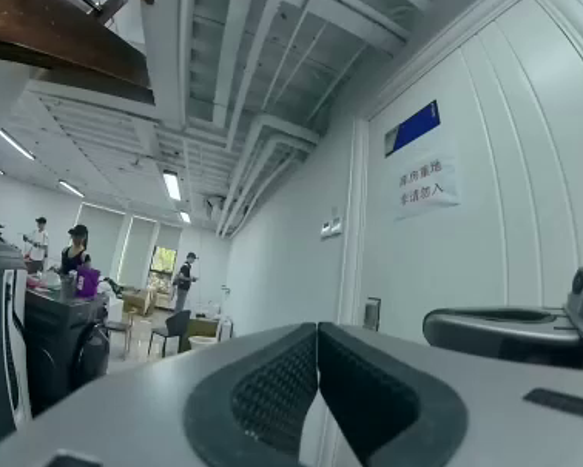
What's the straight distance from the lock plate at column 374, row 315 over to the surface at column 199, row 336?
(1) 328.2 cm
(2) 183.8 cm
1
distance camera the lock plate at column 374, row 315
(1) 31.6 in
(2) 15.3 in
1
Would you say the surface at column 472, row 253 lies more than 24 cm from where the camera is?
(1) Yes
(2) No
1
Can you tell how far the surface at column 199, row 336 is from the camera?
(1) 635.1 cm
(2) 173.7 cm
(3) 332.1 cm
3
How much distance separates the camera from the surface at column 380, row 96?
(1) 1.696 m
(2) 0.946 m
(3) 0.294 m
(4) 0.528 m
2
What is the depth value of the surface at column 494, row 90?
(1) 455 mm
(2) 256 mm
1
